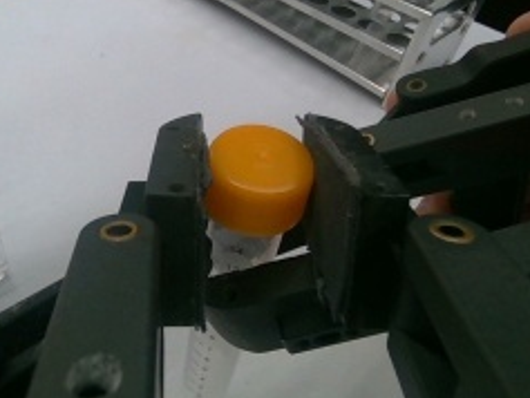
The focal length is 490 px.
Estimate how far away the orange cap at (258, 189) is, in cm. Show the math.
Physical size ≈ 2.4 cm
Opposite edges: (254, 235), (265, 126)
Size in pixels = √((265 − 254)² + (235 − 126)²) = 110 px
Depth = focal length × physical size / size in pixels = 490 × 2.4 / 110 = 10.7 cm
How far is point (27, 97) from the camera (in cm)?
30.3
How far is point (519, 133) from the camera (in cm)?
10.9
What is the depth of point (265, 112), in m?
0.318
